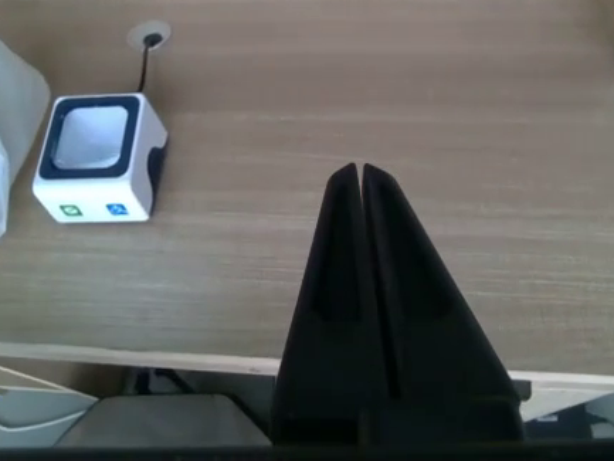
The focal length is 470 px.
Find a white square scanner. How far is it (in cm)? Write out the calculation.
Pixel: (104, 142)
Edges: (99, 95), (99, 221)
Size in pixels = 221 - 95 = 126 px
Physical size ~ 12.3 cm
Depth = focal length * physical size / size in pixels = 470 * 12.3 / 126 = 45.9 cm
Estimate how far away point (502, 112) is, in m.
0.50
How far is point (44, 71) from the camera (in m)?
0.58
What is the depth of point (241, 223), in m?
0.45
